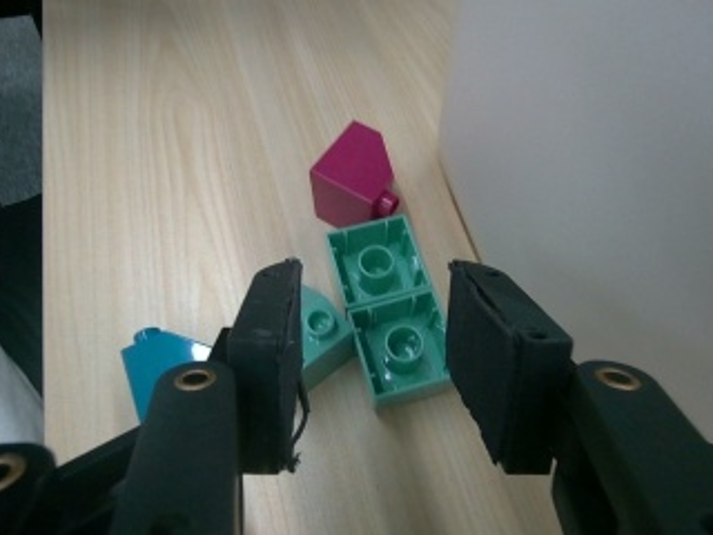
Camera-to-magenta block near (353, 174) range? Measure in centimeters. 18.3
Camera-to-light green brick near (386, 308) range? Measure in centimeters. 16.7
Camera-to-blue block near (150, 360) range? Measure in centimeters. 15.1
Camera-to-point at (402, 125) range? Measure in centimeters. 23.4
Camera-to-point at (685, 451) range? Measure in centimeters. 5.8
Camera-to-point at (393, 322) range? Measure in centimeters. 17.2
Depth estimate for the point at (183, 388), please. Measure in centimeters. 6.7
Tell me the distance between the magenta block near (353, 174) and the blue block near (150, 360). Measure in centimeters. 9.7
